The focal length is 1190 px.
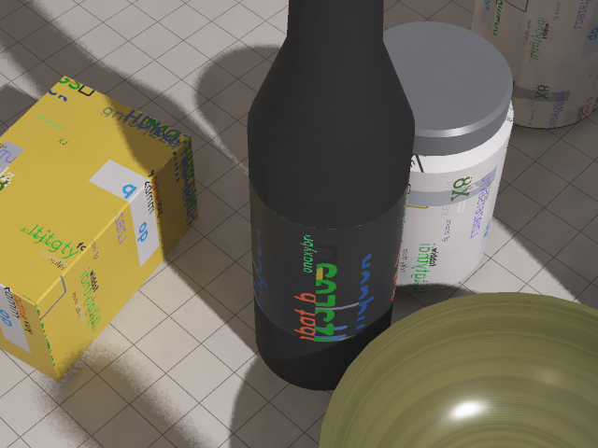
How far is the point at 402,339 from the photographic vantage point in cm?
47.6

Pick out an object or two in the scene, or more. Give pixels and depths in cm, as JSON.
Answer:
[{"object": "box", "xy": [84, 218], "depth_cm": 49.4}]

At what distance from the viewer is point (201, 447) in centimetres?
49.7

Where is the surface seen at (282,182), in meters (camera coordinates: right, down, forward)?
(-0.006, -0.014, 0.411)

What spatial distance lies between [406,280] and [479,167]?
7.6 centimetres

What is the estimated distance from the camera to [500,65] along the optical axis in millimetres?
481

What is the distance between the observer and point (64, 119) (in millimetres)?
529

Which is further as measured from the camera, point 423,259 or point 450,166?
point 423,259

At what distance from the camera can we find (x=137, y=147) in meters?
0.518

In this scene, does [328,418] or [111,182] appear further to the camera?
[111,182]

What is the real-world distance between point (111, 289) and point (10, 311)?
5.0cm

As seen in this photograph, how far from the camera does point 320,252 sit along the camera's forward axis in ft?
1.425

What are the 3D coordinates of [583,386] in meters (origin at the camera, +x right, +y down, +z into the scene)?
(0.118, 0.068, 0.491)

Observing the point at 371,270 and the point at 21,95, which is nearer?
the point at 371,270

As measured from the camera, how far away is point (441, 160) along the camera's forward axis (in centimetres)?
47.2

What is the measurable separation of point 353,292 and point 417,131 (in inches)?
2.65

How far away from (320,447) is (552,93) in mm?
237

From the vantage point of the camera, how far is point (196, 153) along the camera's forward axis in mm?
597
